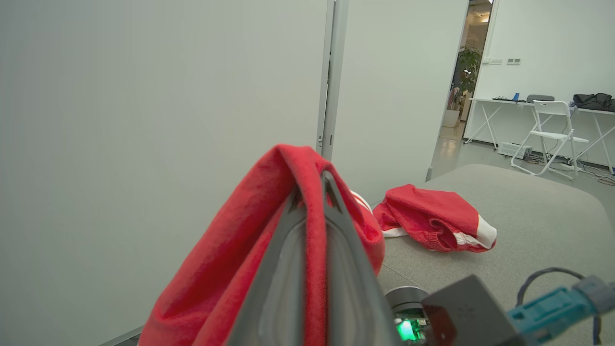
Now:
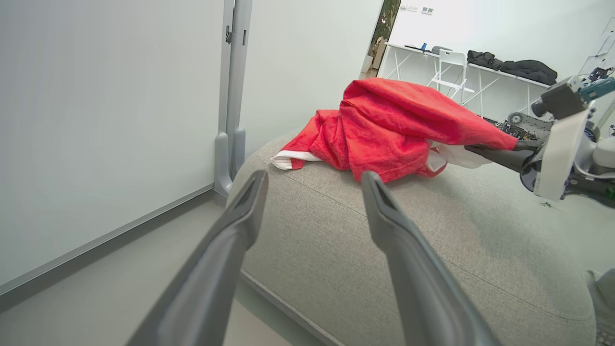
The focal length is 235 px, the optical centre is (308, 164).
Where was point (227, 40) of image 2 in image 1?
[319, 145]
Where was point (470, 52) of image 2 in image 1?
[576, 96]
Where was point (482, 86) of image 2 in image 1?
[602, 131]
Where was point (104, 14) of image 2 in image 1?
[252, 148]
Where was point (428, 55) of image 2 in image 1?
[523, 104]
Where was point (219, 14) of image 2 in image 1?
[314, 130]
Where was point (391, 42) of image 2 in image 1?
[476, 97]
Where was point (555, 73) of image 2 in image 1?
out of view
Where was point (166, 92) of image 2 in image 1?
hidden
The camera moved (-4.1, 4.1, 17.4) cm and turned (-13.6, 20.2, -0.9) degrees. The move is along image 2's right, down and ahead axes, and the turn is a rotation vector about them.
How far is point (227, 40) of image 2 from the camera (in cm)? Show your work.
Same point in image 1: (319, 145)
Lens distortion: small
Corrected for the turn = (319, 145) rotated by (13.6, -20.2, 0.9) degrees = (233, 83)
Parallax in y = 83 - 40 = 43 px
Pixels from centre = 83 - 164 = -81 px
Depth = (focal length × move down - pixels from centre × move ahead) / parallax = (235 × 4.1 - (-81) × 17.4) / 43 = (963.5 - (-1409.4)) / 43 = 2372.9 / 43 = 55.2 cm
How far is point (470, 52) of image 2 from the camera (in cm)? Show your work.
Same point in image 1: (576, 96)
Lens distortion: too large to triangulate
Estimated depth ≈ 291.6 cm
